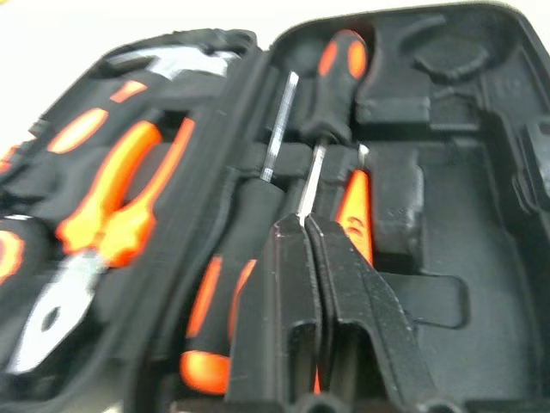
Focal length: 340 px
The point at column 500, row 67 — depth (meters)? About 0.159 m.
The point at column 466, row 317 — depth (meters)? About 0.114 m.
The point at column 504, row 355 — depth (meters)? About 0.106 m.
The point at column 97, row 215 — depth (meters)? About 0.147 m.
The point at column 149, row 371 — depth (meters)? About 0.105 m.
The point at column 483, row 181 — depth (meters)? About 0.138 m.
